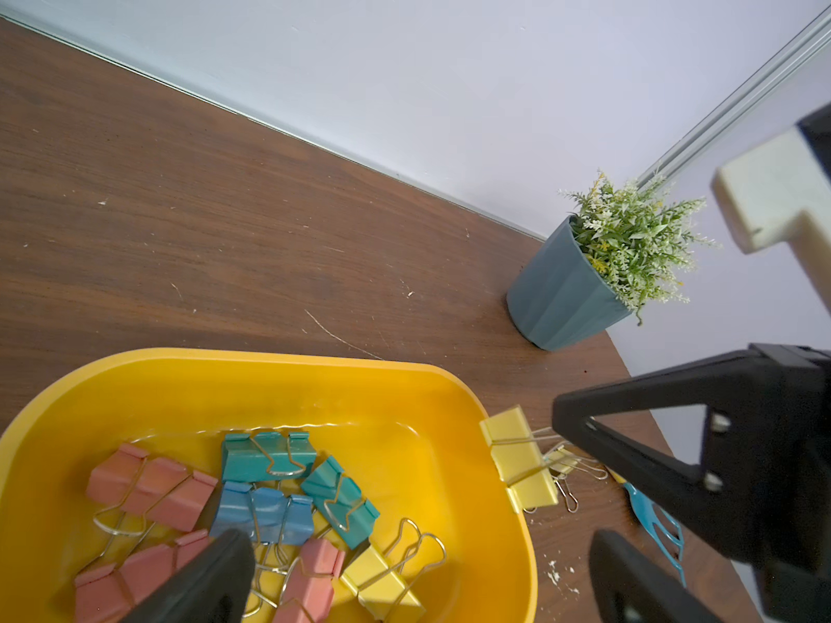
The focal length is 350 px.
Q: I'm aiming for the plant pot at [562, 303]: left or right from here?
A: Looks like right.
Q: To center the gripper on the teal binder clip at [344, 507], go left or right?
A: left
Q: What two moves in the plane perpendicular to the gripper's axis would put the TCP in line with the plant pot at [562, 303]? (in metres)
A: The sideways and vertical offset from the gripper's axis to the plant pot at [562, 303] is 0.171 m right and 0.063 m down.
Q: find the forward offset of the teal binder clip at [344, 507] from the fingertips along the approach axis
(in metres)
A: The teal binder clip at [344, 507] is 0.090 m ahead.
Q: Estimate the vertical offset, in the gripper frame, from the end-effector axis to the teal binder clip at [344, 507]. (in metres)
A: The TCP, moving up or down in the tool frame to center on the teal binder clip at [344, 507], needs to go 0.101 m down.
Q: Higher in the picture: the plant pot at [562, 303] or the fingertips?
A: In the picture, the plant pot at [562, 303] appears higher than the fingertips.
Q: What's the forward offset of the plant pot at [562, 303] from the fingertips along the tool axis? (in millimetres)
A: 319 mm in the pointing direction.
